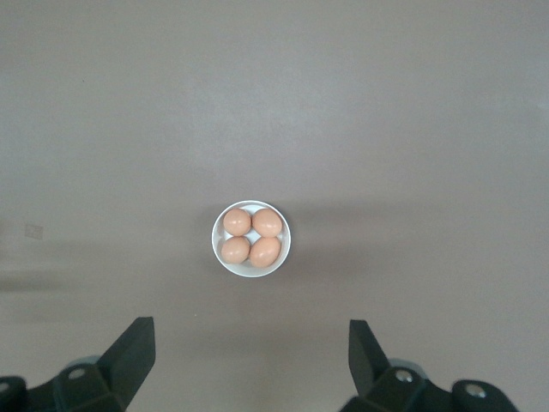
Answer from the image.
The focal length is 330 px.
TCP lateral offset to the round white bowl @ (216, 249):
3.0 in to the left.
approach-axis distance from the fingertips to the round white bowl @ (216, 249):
13.4 in.
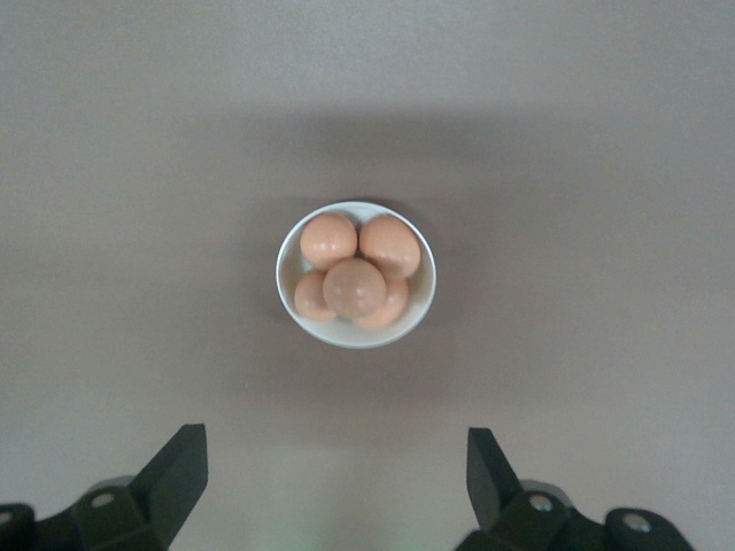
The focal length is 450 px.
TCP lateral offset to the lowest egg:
0.5 in to the left.
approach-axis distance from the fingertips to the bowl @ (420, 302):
7.3 in.
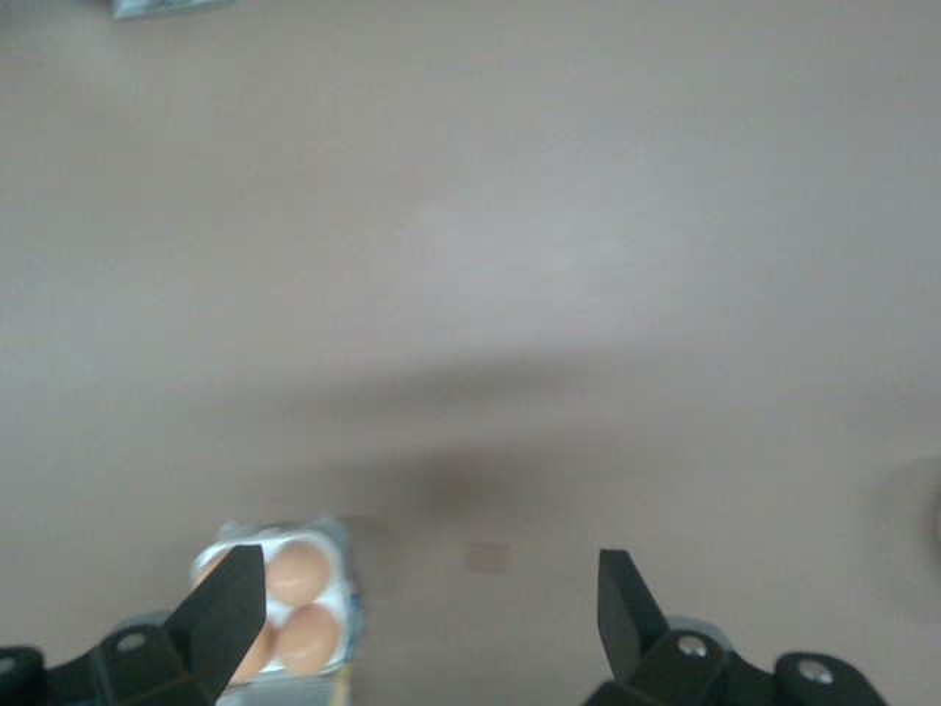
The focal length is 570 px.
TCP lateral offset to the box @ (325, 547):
3.6 in to the left.
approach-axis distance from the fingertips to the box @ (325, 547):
8.9 in.
